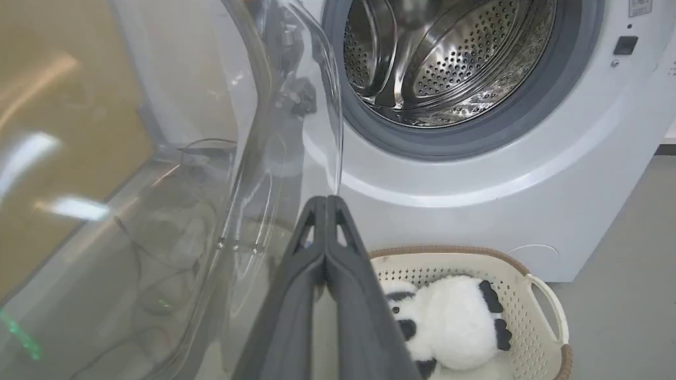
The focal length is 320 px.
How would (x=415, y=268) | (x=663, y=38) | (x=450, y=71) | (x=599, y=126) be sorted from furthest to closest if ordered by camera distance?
1. (x=450, y=71)
2. (x=415, y=268)
3. (x=599, y=126)
4. (x=663, y=38)

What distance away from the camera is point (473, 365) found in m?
0.49

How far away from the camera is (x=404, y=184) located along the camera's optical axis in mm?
519

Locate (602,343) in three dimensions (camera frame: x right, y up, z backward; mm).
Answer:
(476, -276, -557)

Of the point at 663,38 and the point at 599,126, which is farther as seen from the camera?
the point at 599,126

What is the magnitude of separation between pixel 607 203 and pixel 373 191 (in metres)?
0.37

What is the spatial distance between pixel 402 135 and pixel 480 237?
0.24m

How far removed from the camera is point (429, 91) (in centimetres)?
76.5

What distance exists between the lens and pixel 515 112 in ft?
1.46

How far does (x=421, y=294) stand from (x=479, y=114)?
0.31 metres

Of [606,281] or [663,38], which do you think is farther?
[606,281]

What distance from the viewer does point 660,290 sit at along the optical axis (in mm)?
625

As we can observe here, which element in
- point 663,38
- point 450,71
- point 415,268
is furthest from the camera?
point 450,71

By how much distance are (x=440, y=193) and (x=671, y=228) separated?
2.256ft

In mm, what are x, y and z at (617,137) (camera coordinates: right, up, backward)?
(383, 72, -425)

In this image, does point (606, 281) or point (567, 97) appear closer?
point (567, 97)

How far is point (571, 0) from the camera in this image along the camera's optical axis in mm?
354

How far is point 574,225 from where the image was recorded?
0.53 meters

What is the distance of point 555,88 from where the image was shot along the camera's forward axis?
409 mm

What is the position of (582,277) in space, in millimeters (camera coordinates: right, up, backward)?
(519, -186, -666)

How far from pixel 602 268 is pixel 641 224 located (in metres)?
0.21

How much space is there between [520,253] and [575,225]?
99 mm

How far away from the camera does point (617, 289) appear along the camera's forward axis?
63.7 centimetres
